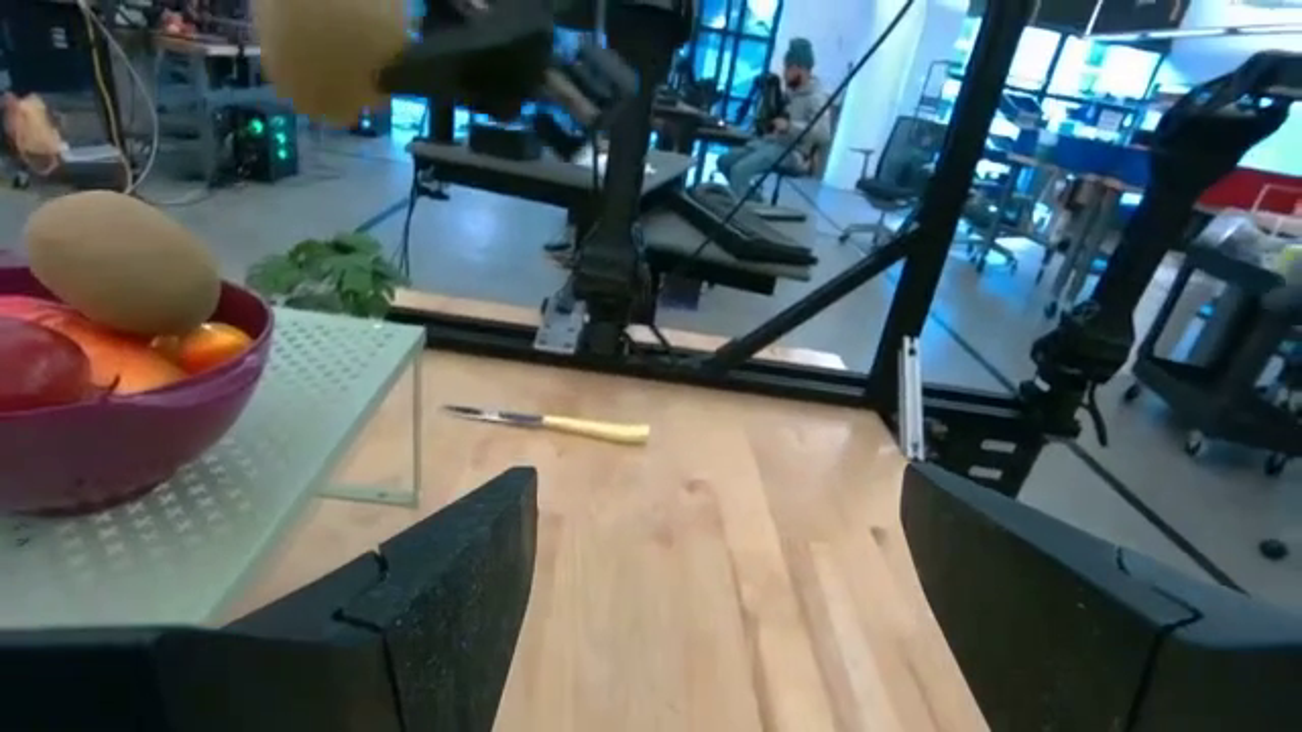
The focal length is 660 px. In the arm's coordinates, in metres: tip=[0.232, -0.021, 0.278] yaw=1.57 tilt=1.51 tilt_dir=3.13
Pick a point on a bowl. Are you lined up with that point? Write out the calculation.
Bowl: at (141, 440)
Spot straight below the gripper: below the picture
Error right in the picture ≈ -0.181 m
Error up in the picture ≈ 0.107 m
Picture right, in the arm's axes = (cos(yaw), sin(yaw)) = (cos(1.57), sin(1.57)) = (0.001, 1.000)
Picture up, in the arm's axes = (-sin(yaw), cos(yaw)) = (-1.000, 0.001)
Move = error right × picture right + error up × picture up = -0.181 × (0.001, 1.000) + 0.107 × (-1.000, 0.001) = (-0.107, -0.181) m
Goal = tip + move = (0.232, -0.021) + (-0.107, -0.181) = (0.125, -0.202) m
Length of the move = √((-0.107)² + (-0.181)²) = 0.210 m
Lined up (within 0.02 m)? 0.210 ≥ 0.02, so no
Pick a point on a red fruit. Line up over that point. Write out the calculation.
Red fruit: at (31, 367)
Spot straight below the gripper: below the picture
Error right in the picture ≈ -0.209 m
Error up in the picture ≈ 0.103 m
Picture right, in the arm's axes = (cos(yaw), sin(yaw)) = (cos(1.57), sin(1.57)) = (0.001, 1.000)
Picture up, in the arm's axes = (-sin(yaw), cos(yaw)) = (-1.000, 0.001)
Move = error right × picture right + error up × picture up = -0.209 × (0.001, 1.000) + 0.103 × (-1.000, 0.001) = (-0.103, -0.209) m
Goal = tip + move = (0.232, -0.021) + (-0.103, -0.209) = (0.129, -0.230) m
Length of the move = √((-0.103)² + (-0.209)²) = 0.233 m
Lined up to begin with (within 0.02 m)? 0.233 ≥ 0.02, so no
